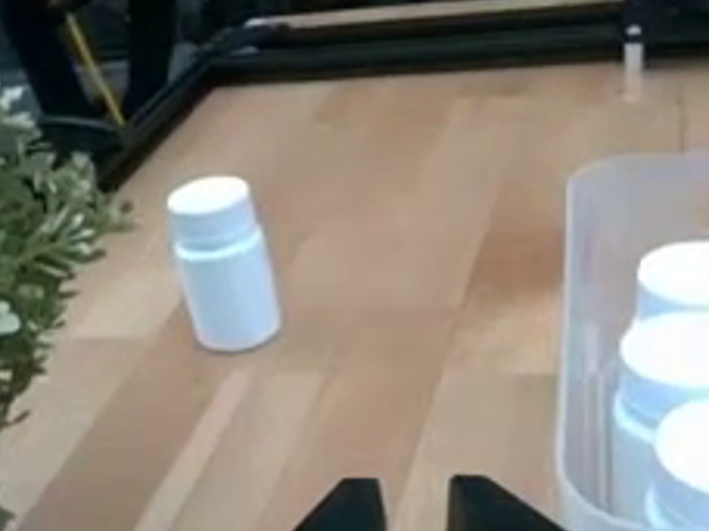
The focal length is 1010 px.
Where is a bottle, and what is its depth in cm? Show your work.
Pixel: (213, 218)
Opposite edges: (202, 178), (245, 349)
Apparent span = sqrt((245 - 202)**2 + (349 - 178)**2) = 176 px
Real span ~ 8.0 cm
Depth = focal length * real span / apparent span = 1010 * 8.0 / 176 = 45.9 cm
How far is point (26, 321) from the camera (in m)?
0.254
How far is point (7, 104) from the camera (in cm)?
25.0
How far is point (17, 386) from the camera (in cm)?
26.0
